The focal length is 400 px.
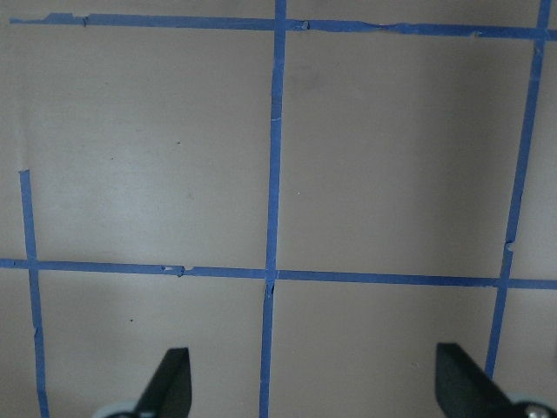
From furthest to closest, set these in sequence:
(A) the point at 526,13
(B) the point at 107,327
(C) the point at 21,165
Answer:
(B) the point at 107,327
(C) the point at 21,165
(A) the point at 526,13

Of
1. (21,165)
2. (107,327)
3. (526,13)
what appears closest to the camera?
(526,13)

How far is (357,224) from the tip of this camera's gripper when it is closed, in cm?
25.5

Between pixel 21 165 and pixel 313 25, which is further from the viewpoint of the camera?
pixel 21 165

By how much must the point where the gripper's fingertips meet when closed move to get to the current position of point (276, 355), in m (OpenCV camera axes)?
(-0.016, 0.099, 0.276)

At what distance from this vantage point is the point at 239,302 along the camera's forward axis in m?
0.42

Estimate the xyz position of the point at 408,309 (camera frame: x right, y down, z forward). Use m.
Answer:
(0.135, 0.104, 0.422)

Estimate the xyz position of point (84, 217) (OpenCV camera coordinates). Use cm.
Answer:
(-19.6, 0.7, 40.7)

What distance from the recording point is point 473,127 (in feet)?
1.25

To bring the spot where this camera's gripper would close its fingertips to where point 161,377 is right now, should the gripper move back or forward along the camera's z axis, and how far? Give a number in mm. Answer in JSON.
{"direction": "back", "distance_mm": 37}

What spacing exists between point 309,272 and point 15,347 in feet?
1.08

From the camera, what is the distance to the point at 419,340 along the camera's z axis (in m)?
0.43

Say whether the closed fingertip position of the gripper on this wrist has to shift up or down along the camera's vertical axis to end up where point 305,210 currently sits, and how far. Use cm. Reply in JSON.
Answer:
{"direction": "up", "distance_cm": 5.8}

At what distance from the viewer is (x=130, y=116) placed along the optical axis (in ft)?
1.26

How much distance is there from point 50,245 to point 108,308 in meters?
0.09

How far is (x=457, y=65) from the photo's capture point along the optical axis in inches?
14.55

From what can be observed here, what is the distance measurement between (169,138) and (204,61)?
3.13 inches

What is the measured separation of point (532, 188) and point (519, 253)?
6.7 centimetres

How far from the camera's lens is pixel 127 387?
0.45 m

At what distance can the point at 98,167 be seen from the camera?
39.6 cm

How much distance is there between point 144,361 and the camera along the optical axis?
0.44 m

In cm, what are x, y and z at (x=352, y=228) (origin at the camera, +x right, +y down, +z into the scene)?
(7.2, 1.8, 40.5)

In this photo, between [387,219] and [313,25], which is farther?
[387,219]

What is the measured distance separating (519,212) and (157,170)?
35.9 centimetres

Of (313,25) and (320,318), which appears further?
(320,318)

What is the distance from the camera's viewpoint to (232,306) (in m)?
0.42

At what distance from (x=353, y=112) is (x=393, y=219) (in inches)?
4.39
